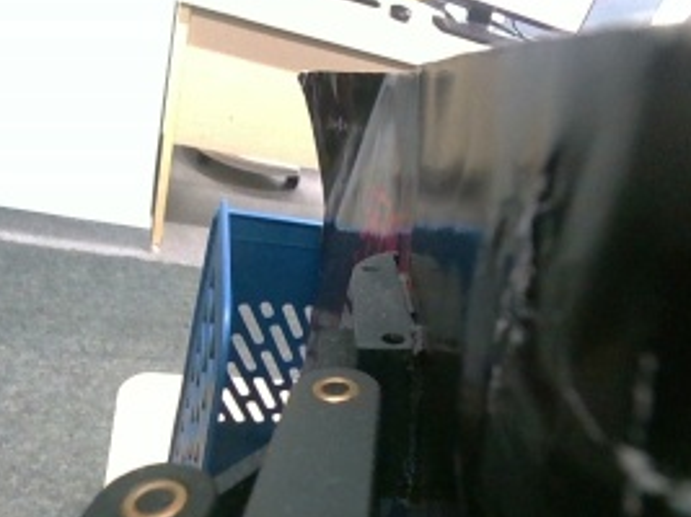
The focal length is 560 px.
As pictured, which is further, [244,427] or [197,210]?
[197,210]

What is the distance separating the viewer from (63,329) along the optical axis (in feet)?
4.28

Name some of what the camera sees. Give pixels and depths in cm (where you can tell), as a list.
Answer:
- rack [247,347]: 28.0 cm
- glossy magazine [635,295]

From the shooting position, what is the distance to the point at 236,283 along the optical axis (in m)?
0.25

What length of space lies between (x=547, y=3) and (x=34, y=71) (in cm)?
151.9

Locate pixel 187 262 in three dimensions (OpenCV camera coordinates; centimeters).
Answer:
(-45.8, 1.2, 164.2)

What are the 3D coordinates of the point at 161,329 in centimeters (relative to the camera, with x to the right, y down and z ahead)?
(-45.5, 17.7, 139.6)

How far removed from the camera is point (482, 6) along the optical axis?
5.778ft

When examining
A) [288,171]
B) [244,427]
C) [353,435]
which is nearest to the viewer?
[353,435]

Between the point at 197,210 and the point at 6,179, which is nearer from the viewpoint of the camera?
the point at 6,179

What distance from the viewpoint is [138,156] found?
1485mm

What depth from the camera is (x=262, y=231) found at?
24.0 centimetres

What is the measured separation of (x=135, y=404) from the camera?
1.504 ft

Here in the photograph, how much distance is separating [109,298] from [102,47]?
602 mm

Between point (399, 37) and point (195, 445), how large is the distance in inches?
54.88

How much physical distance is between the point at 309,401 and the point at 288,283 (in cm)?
19.3

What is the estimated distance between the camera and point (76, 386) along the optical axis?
46.87 inches

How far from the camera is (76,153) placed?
1445 millimetres
